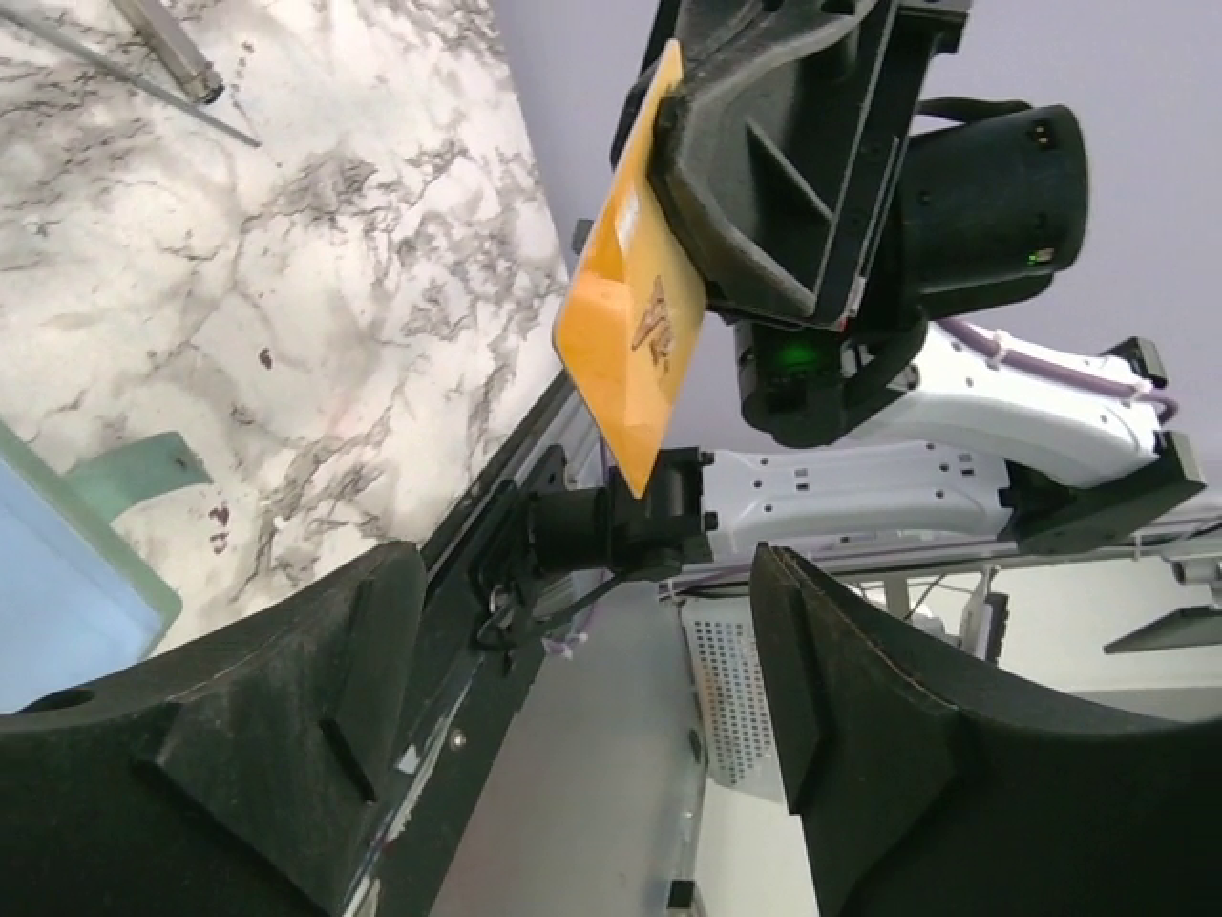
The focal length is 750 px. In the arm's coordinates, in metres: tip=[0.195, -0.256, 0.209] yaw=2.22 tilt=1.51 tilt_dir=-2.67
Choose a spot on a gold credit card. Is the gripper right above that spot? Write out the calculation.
Gold credit card: pixel (631, 319)
Where the gripper would land: left of the image
Gap right in the image ≈ -0.034 m (measured in the arm's xy plane; from this camera angle, the point appears right of the landing spot)
Gap up in the image ≈ 0.028 m
Image right, in the arm's axes = (cos(yaw), sin(yaw)) = (cos(2.22), sin(2.22)) = (-0.605, 0.797)
Image up, in the arm's axes = (-sin(yaw), cos(yaw)) = (-0.797, -0.605)
Move = gap right × image right + gap up × image up = -0.034 × (-0.605, 0.797) + 0.028 × (-0.797, -0.605) = (-0.002, -0.044) m
Target = tip + move = (0.195, -0.256) + (-0.002, -0.044) = (0.193, -0.300) m
Length of the move = √((-0.002)² + (-0.044)²) = 0.044 m
Lined up (within 0.02 m)? 0.044 ≥ 0.02, so no
